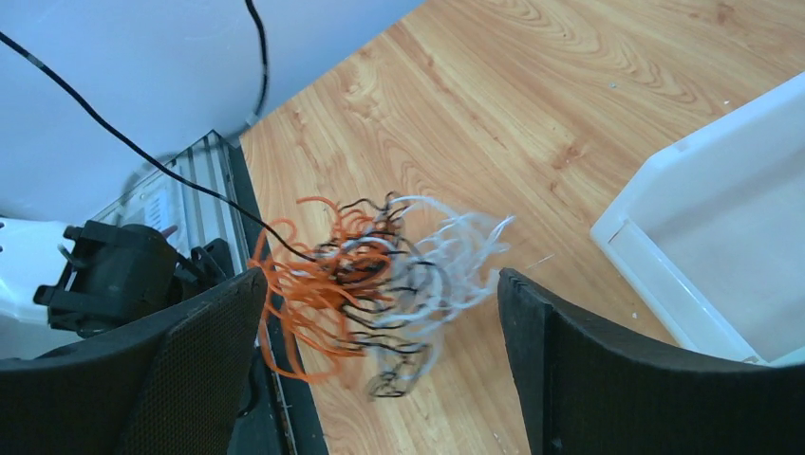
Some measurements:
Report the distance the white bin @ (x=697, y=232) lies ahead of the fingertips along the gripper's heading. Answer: Something like 9.1 cm.
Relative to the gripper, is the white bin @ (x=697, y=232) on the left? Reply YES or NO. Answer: NO
